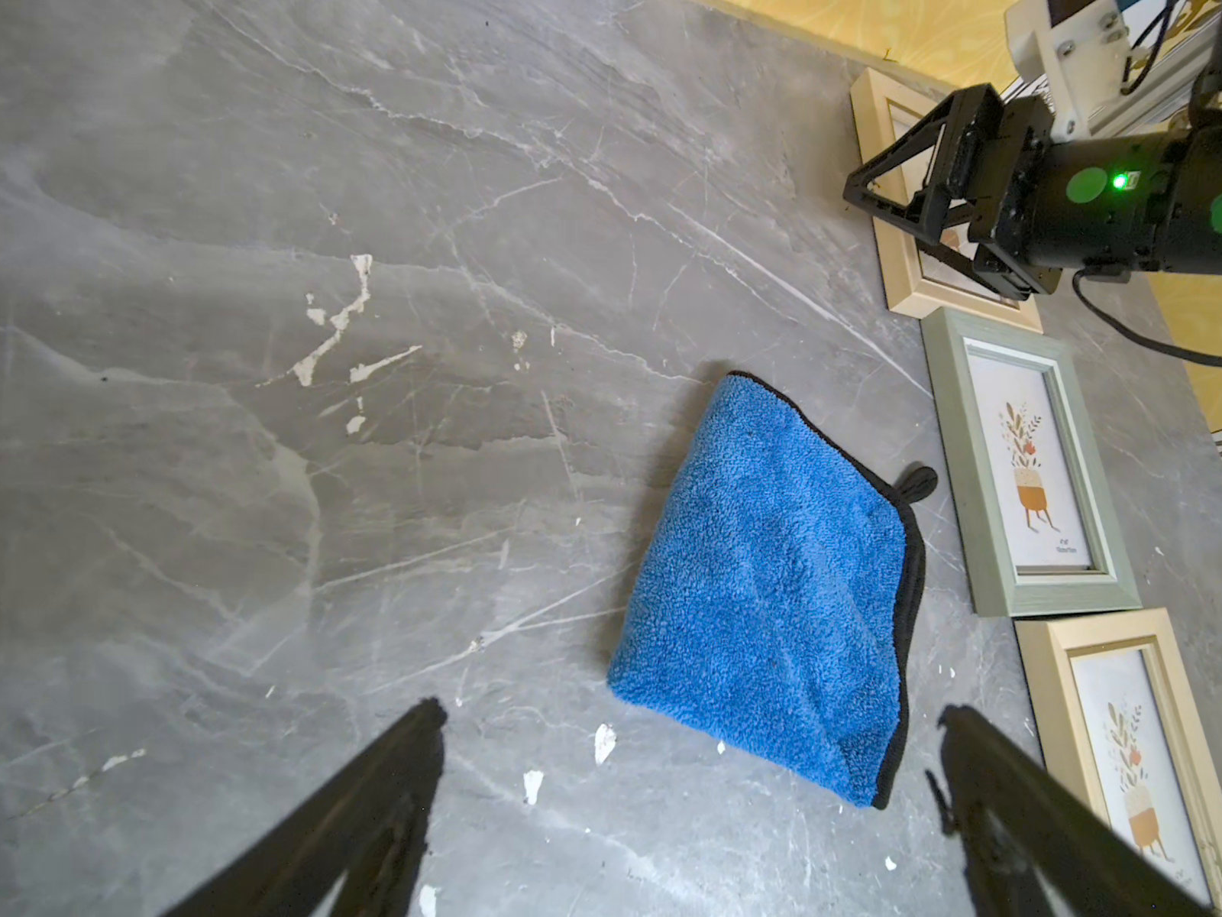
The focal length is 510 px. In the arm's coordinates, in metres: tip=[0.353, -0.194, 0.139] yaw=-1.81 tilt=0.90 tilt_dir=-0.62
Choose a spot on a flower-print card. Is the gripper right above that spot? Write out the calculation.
Flower-print card: at (1034, 491)
Where the gripper would land: (542, 688)
Error right in the picture ≈ 0.333 m
Error up in the picture ≈ 0.112 m
Picture right, in the arm's axes = (cos(yaw), sin(yaw)) = (cos(-1.81), sin(-1.81)) = (-0.237, -0.972)
Picture up, in the arm's axes = (-sin(yaw), cos(yaw)) = (0.972, -0.237)
Move = error right × picture right + error up × picture up = 0.333 × (-0.237, -0.972) + 0.112 × (0.972, -0.237) = (0.030, -0.350) m
Target = tip + move = (0.353, -0.194) + (0.030, -0.350) = (0.383, -0.544) m
Distance to move = √(0.030² + (-0.350)²) = 0.351 m
Lined up (within 0.02 m)? 0.351 ≥ 0.02, so no
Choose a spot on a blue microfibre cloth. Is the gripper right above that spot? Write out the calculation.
Blue microfibre cloth: at (774, 603)
Where the gripper would land: (542, 688)
Error right in the picture ≈ 0.097 m
Error up in the picture ≈ 0.032 m
Picture right, in the arm's axes = (cos(yaw), sin(yaw)) = (cos(-1.81), sin(-1.81)) = (-0.237, -0.972)
Picture up, in the arm's axes = (-sin(yaw), cos(yaw)) = (0.972, -0.237)
Move = error right × picture right + error up × picture up = 0.097 × (-0.237, -0.972) + 0.032 × (0.972, -0.237) = (0.008, -0.102) m
Target = tip + move = (0.353, -0.194) + (0.008, -0.102) = (0.361, -0.296) m
Distance to move = √(0.008² + (-0.102)²) = 0.102 m
Lined up (within 0.02 m)? 0.102 ≥ 0.02, so no
